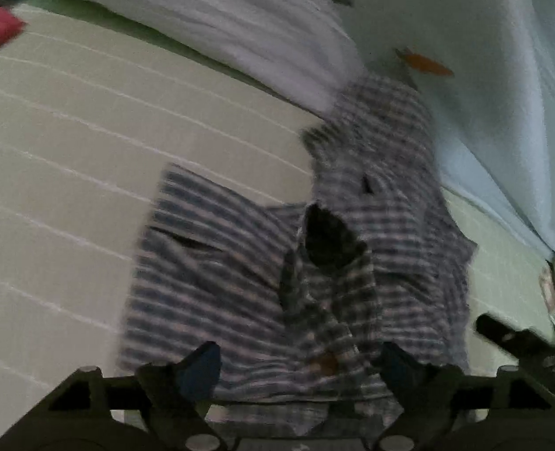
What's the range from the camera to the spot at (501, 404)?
2.4 inches
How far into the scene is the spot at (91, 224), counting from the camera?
8.2 inches
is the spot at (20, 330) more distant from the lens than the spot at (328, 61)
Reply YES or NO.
NO
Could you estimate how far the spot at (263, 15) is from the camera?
11.6 inches
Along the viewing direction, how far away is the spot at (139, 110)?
10.7 inches
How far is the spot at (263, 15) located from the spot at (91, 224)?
10.2 inches
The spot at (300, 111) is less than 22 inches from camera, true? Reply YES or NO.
YES
